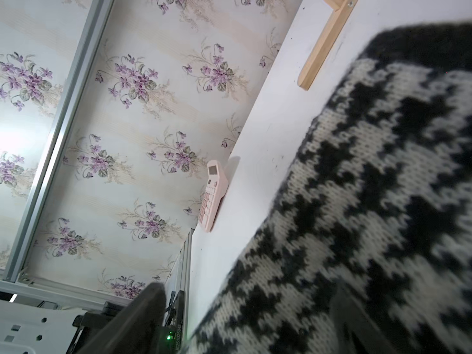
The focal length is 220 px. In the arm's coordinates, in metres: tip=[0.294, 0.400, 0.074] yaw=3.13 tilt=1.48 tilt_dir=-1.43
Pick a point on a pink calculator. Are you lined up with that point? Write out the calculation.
Pink calculator: pixel (213, 195)
Where the gripper would land if lowered vertically: (362, 331)
Error right in the picture: about -0.219 m
Error up in the picture: about 0.291 m
Picture right, in the arm's axes = (cos(yaw), sin(yaw)) = (cos(3.13), sin(3.13)) = (-1.000, 0.012)
Picture up, in the arm's axes = (-sin(yaw), cos(yaw)) = (-0.012, -1.000)
Move = error right * picture right + error up * picture up = -0.219 * (-1.000, 0.012) + 0.291 * (-0.012, -1.000) = (0.216, -0.294) m
New position = tip + move = (0.294, 0.400) + (0.216, -0.294) = (0.510, 0.106) m
Length of the move = sqrt(0.216^2 + (-0.294)^2) = 0.365 m
Lined up (within 0.02 m)? 0.365 >= 0.02, so no
